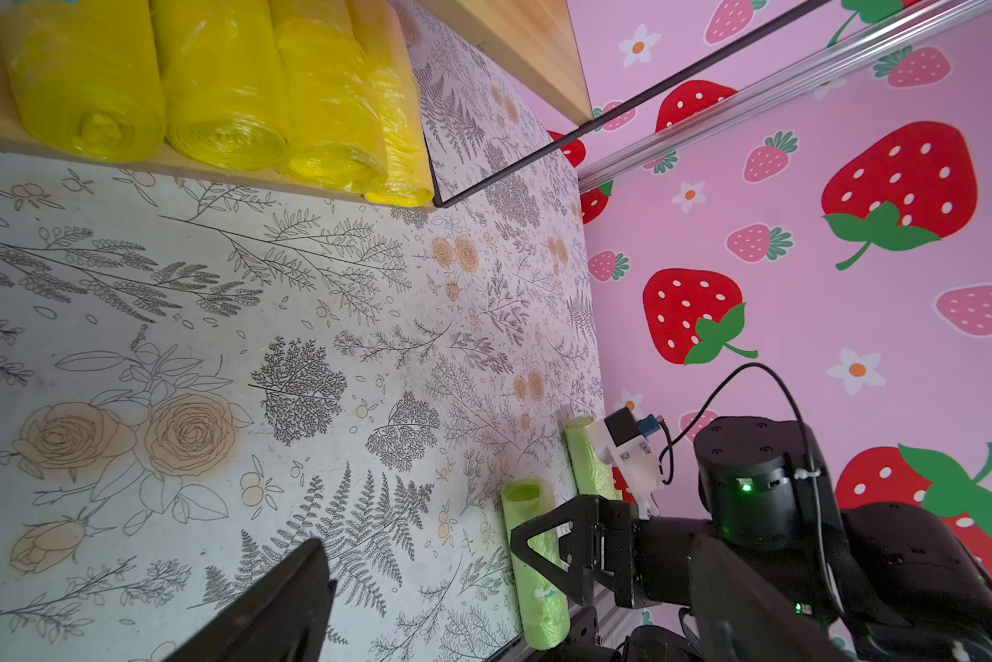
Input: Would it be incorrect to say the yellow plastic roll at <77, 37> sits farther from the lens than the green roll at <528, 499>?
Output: Yes.
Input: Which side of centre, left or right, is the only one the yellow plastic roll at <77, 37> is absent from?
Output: Right.
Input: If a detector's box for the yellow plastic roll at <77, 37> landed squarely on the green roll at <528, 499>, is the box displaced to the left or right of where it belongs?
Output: Right.
